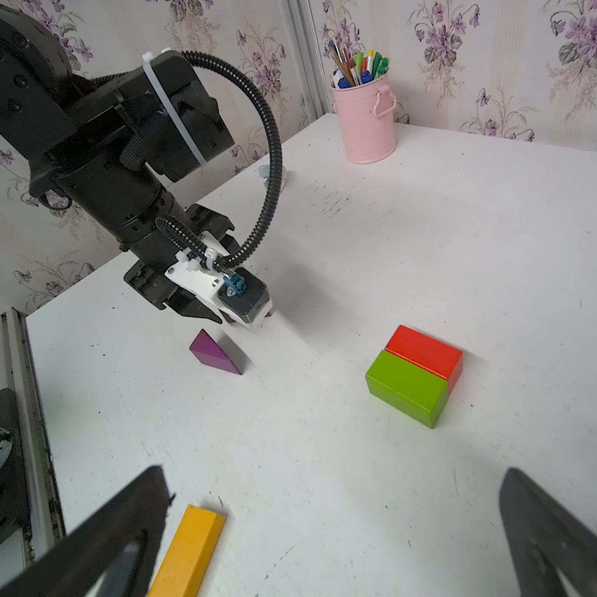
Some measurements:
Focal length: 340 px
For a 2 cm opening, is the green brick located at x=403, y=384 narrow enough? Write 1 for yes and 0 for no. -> 0
